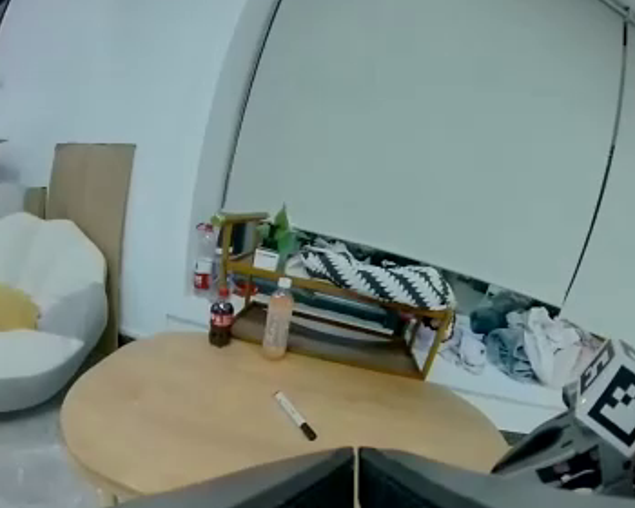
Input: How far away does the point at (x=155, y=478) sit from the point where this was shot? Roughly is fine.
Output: The camera is 30 centimetres from the point at (x=155, y=478).
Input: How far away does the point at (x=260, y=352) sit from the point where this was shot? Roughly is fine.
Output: The camera is 74 centimetres from the point at (x=260, y=352).
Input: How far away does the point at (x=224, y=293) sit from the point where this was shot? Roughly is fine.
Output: The camera is 71 centimetres from the point at (x=224, y=293).
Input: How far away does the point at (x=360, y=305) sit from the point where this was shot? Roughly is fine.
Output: The camera is 139 centimetres from the point at (x=360, y=305).
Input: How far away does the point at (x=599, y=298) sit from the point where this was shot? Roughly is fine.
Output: The camera is 103 centimetres from the point at (x=599, y=298).
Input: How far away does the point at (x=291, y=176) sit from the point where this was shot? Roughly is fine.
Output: The camera is 125 centimetres from the point at (x=291, y=176).
